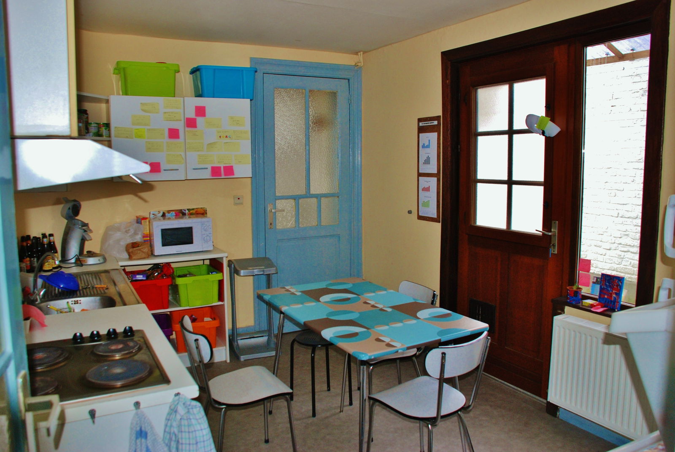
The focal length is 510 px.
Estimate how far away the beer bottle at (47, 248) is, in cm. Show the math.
Endpoints: (46, 233), (48, 270)
True span: about 22.4 cm
Apparent span = sqrt((48 - 46)^2 + (270 - 233)^2) = 37 px
Depth = focal length * true span / apparent span = 510 * 22.4 / 37 = 308.8 cm
